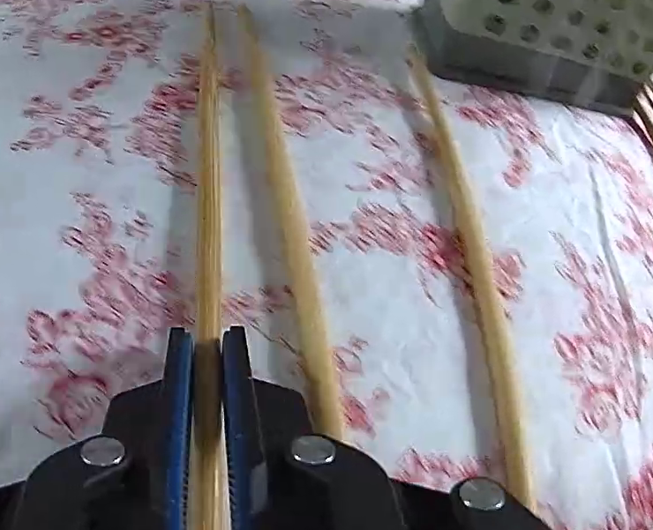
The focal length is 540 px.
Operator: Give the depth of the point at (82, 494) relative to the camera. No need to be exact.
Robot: 6 centimetres
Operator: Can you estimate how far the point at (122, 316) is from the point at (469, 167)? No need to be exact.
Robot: 13 centimetres
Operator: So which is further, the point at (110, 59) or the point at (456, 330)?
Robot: The point at (110, 59)
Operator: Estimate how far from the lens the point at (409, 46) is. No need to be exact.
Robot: 23 centimetres
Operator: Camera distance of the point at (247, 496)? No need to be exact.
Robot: 7 centimetres
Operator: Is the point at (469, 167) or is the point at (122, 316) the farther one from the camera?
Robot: The point at (469, 167)
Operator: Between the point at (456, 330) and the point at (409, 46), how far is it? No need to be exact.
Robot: 14 centimetres
